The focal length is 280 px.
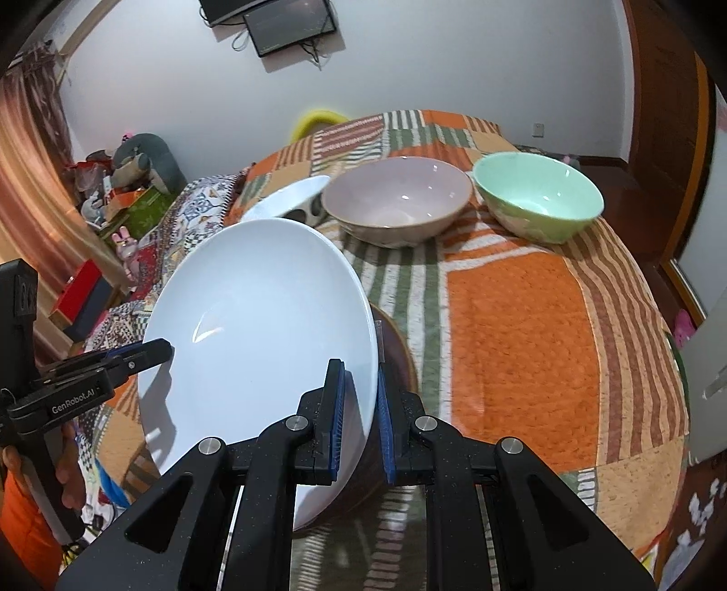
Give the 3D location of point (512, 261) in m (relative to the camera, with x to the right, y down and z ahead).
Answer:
(0.136, -0.035, 0.215)

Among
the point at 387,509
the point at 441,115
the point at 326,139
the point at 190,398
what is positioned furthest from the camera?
the point at 326,139

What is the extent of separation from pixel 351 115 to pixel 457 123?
89.6cm

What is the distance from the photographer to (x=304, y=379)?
0.449ft

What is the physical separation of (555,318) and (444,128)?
562mm

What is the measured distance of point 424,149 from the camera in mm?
476

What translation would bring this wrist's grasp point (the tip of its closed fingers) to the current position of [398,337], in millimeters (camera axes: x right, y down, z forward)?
(28, -13, 57)

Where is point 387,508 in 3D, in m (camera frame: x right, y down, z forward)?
(0.018, 0.114, 0.125)

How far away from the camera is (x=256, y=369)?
15.3cm

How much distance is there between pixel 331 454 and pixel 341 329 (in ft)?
0.227

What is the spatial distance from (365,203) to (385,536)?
0.321 m

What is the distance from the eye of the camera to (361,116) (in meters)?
1.235

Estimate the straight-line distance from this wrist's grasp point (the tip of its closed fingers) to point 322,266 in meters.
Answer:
0.059

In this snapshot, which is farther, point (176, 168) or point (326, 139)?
point (176, 168)

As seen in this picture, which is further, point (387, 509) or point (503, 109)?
point (503, 109)

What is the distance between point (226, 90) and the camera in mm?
1057

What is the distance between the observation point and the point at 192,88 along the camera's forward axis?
1.002 meters

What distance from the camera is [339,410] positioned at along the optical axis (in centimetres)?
8.7

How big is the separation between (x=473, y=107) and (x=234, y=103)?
4.222ft

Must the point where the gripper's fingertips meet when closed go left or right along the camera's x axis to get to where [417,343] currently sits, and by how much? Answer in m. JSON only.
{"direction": "right", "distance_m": 0.042}

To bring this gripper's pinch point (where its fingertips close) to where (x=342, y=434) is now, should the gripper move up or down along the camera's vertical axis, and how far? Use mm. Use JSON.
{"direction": "down", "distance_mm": 20}

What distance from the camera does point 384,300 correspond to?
0.752ft

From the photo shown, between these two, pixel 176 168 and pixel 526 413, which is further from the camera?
pixel 176 168

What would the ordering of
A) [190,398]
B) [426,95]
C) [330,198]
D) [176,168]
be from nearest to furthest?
1. [190,398]
2. [330,198]
3. [426,95]
4. [176,168]

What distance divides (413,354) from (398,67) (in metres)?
1.466

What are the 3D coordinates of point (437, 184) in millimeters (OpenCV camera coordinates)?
(94, -135, 294)

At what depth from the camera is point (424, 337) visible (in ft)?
0.635
